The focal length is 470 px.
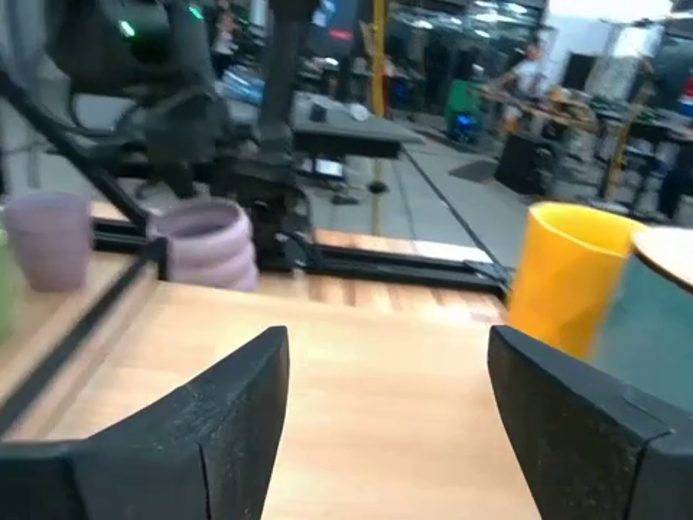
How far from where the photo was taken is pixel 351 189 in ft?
11.78

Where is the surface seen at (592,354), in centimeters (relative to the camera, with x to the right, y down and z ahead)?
(10.6, 4.1, 19.9)

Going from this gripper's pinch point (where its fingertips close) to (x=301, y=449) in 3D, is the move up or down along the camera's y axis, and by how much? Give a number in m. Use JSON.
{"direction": "down", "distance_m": 0.070}

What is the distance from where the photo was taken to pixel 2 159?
596mm

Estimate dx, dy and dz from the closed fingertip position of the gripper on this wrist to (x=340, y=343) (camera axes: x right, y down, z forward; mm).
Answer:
(-16, 33, 186)

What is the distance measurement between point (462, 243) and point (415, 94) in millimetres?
2632

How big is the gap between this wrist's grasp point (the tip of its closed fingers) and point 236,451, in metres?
0.05

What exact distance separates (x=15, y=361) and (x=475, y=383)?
419 millimetres

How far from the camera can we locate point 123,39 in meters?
0.34

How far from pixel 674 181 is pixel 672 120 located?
0.51 m

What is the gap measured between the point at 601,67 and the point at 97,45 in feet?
17.10

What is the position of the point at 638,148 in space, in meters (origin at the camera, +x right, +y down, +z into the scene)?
(2.337, -0.895, 3.691)

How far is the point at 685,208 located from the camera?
11.804 feet

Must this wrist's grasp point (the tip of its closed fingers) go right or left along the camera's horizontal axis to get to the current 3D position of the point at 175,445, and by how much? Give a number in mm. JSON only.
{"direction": "left", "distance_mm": 32}

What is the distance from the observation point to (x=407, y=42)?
16.291ft

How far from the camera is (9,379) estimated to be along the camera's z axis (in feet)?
1.36

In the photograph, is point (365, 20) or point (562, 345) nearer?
point (562, 345)

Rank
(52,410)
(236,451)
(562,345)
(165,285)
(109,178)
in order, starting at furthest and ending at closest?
(109,178)
(165,285)
(562,345)
(52,410)
(236,451)

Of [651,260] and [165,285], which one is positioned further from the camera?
[165,285]

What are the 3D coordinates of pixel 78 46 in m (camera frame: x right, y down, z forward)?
(-0.197, -0.156, 0.342)

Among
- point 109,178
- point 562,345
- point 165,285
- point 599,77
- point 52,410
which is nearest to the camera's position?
point 52,410

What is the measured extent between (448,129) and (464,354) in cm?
522.4

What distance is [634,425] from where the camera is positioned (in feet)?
0.20

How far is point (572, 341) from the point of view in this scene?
0.843 feet

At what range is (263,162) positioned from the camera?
62.2cm
